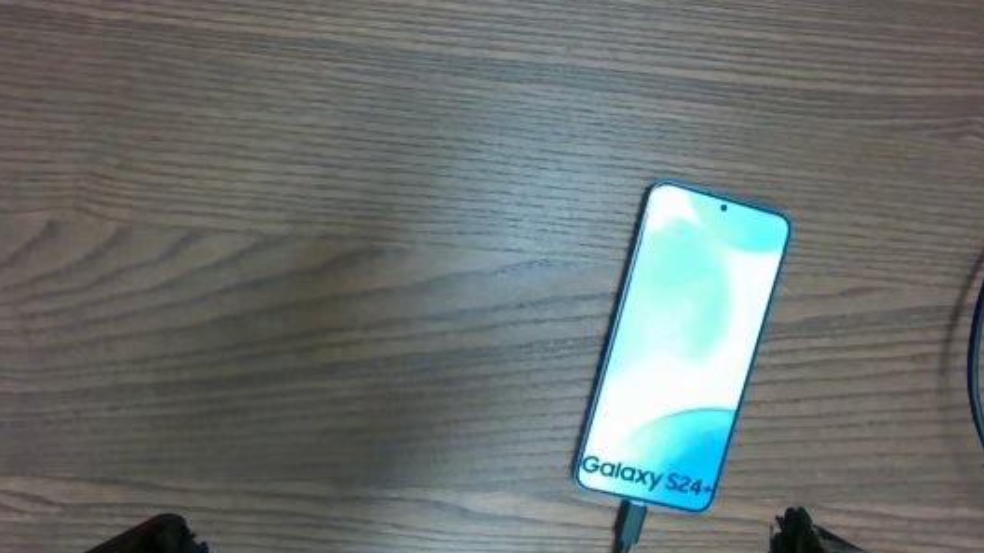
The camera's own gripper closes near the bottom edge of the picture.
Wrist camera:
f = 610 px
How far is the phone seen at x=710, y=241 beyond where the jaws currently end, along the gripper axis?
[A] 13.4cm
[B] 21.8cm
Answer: B
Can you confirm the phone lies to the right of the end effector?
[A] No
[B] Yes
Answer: B
